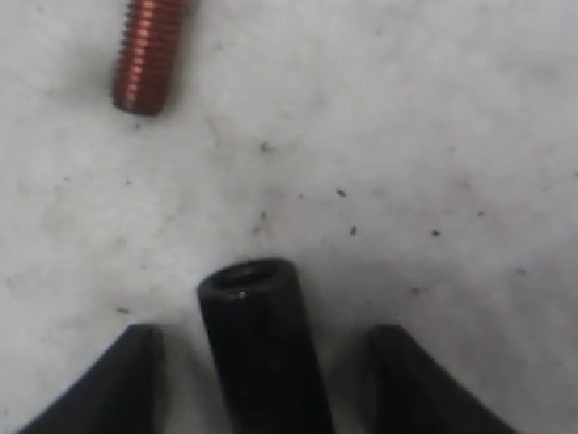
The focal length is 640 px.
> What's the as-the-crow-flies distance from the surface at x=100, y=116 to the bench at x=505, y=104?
about 7.2 cm
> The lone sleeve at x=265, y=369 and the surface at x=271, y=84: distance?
about 4.9 cm
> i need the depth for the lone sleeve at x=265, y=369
about 11.0 cm
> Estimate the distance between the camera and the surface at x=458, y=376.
about 12.7 cm
